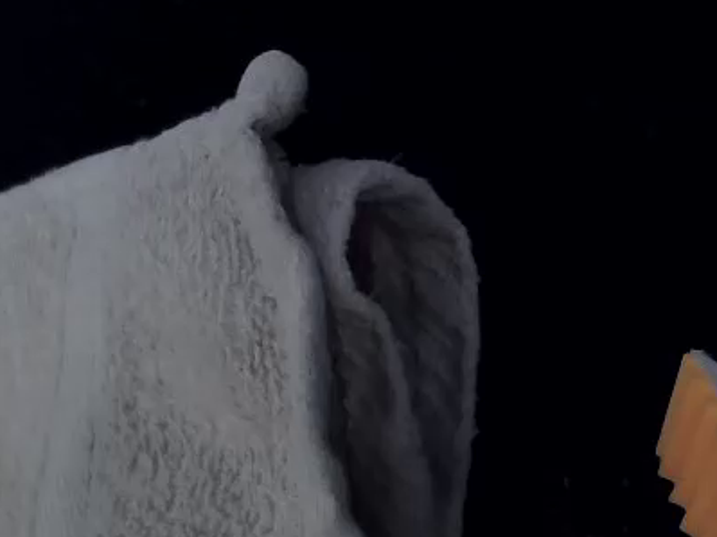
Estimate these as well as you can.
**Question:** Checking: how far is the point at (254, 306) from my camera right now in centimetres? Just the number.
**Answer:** 15.0

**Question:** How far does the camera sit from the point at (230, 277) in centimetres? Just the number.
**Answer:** 15.4

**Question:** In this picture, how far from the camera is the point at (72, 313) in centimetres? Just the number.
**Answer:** 18.9

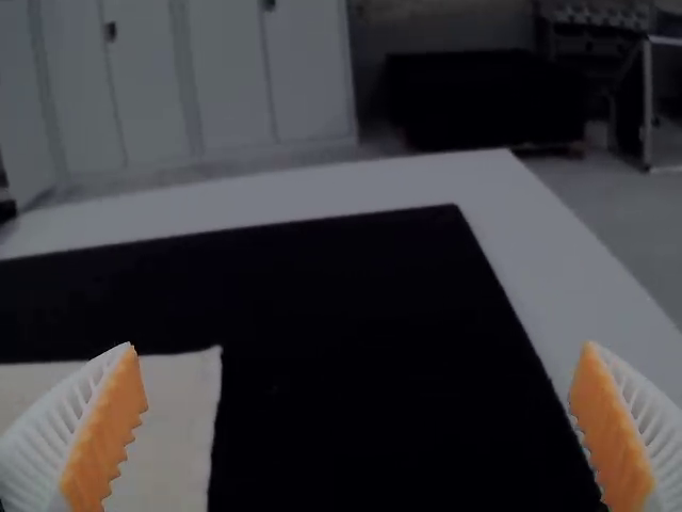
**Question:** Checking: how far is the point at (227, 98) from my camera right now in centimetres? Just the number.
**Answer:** 330.6

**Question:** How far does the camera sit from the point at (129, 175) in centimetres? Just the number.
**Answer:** 350.7

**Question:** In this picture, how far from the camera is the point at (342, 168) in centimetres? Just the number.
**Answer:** 107.0

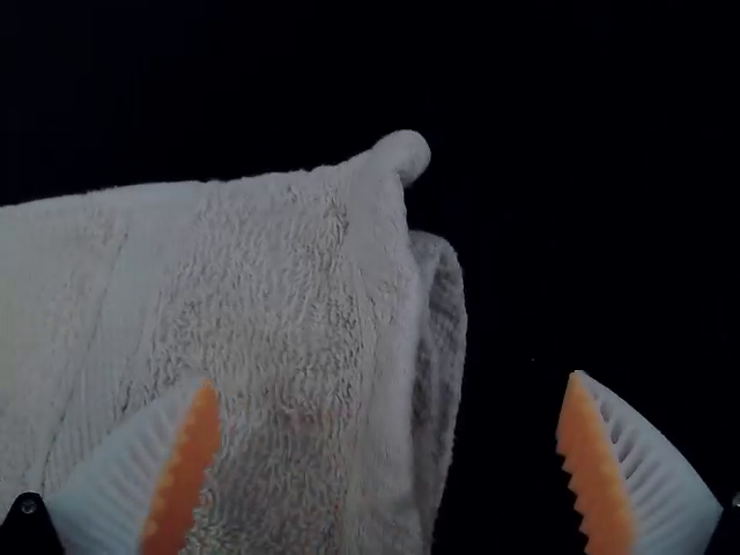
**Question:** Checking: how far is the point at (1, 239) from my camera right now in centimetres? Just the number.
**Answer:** 17.0

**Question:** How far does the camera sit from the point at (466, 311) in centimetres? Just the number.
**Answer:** 15.2

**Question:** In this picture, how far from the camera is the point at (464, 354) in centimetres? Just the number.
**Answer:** 14.5

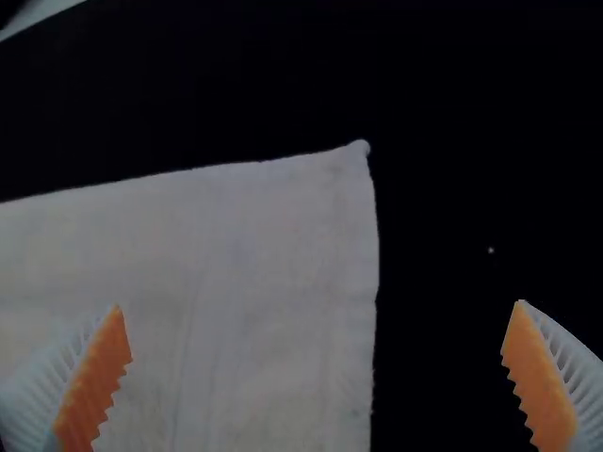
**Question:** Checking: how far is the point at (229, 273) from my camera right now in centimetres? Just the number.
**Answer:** 24.4

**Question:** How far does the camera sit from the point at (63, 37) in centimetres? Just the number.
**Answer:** 46.8

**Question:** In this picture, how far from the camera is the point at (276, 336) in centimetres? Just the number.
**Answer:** 22.1

